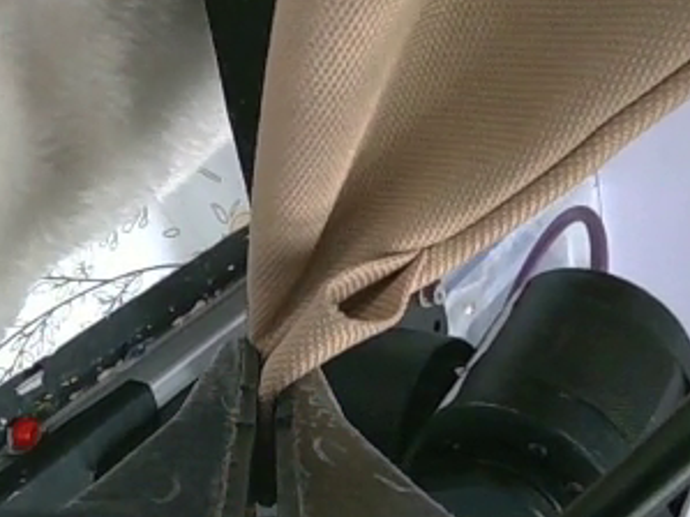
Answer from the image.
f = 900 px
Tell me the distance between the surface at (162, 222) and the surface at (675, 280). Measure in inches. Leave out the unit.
16
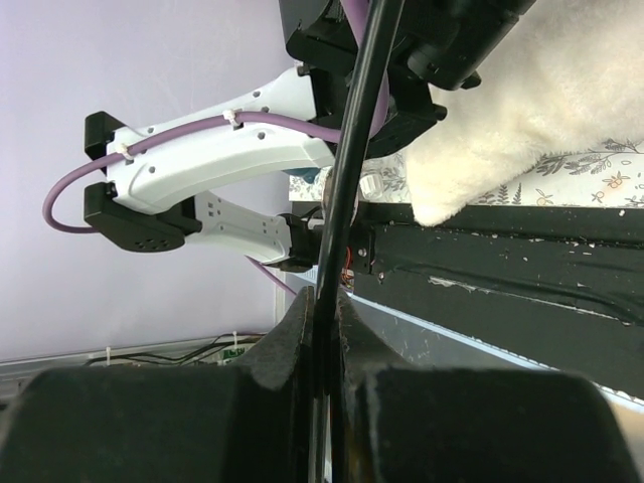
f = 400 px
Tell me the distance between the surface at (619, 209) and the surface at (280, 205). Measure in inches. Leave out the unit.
29
